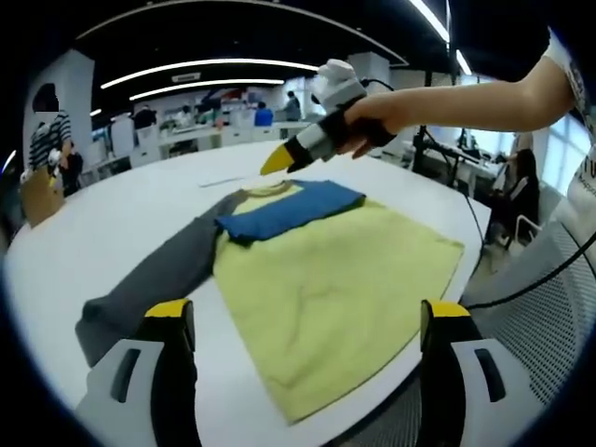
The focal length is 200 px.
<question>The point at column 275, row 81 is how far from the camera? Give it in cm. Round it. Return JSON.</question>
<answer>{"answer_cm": 489}</answer>
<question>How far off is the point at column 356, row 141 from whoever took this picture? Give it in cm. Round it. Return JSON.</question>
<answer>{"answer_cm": 27}</answer>
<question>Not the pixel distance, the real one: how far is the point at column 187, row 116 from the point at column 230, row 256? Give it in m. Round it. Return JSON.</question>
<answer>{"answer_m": 5.64}</answer>
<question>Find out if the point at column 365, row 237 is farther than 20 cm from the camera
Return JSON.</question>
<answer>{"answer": true}</answer>
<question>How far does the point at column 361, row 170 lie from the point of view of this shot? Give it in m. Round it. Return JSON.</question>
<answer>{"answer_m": 0.65}</answer>
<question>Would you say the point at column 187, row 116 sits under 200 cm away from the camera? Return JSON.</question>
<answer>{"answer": false}</answer>
